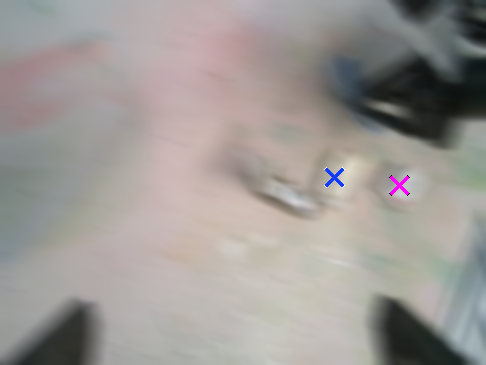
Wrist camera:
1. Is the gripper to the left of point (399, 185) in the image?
yes
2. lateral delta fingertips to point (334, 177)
13.0 centimetres right
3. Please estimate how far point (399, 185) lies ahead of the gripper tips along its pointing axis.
approximately 24.3 centimetres
